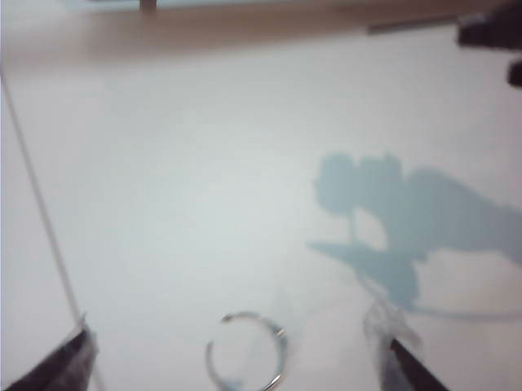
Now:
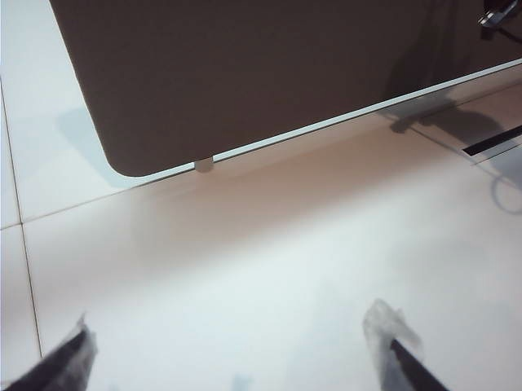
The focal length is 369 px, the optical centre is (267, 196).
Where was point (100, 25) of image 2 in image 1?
out of view
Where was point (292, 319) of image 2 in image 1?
[216, 98]
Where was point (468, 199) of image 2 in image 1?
[367, 55]
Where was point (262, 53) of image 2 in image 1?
out of view
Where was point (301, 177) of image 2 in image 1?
[238, 23]
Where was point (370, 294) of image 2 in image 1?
[278, 94]
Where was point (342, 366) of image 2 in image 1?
[249, 125]
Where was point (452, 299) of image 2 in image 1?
[337, 103]
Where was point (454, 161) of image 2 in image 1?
[363, 32]
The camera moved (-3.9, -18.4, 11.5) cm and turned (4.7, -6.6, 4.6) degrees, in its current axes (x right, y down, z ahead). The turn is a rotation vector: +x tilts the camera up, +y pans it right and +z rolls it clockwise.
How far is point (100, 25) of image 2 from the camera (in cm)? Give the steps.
In image 1: out of view, so can't triangulate
Estimated depth ≈ 27.9 cm
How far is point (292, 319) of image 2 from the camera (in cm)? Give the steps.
In image 1: (216, 98)
Lens distortion: small
Corrected for the turn = (216, 98) rotated by (-4.7, 6.6, -4.6) degrees = (253, 133)
Shift in y = 133 − 319 = -186 px
Pixels from centre = 133 − 196 = -63 px
Depth = (focal length × move down − pixels from centre × move ahead) / shift = (369 × (-18.4) − (-63) × 11.5) / (-186) = (-6789.6 − (-724.5)) / (-186) = -6065.1 / (-186) = 32.6 cm
